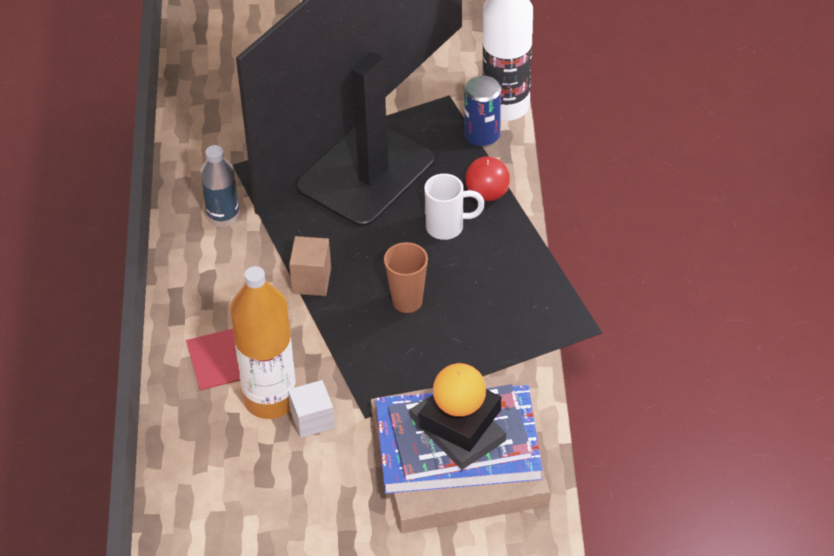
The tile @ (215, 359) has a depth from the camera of 10.8 ft.
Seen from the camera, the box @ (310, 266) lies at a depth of 10.9 ft.
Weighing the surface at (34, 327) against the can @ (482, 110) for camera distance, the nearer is the can @ (482, 110).
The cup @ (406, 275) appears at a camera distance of 10.7 ft.
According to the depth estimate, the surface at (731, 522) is 12.4 ft from the camera.
